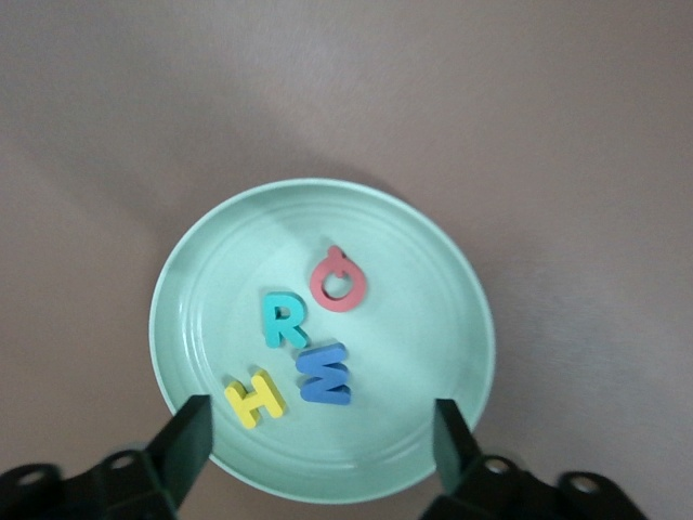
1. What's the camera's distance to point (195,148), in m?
About 0.246 m.
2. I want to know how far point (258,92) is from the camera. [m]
About 0.236 m.
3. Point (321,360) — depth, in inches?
About 10.1 in.
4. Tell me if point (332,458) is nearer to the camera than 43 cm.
Yes.
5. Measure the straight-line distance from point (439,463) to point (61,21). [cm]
About 29.8 cm.
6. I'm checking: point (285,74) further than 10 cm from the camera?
Yes.
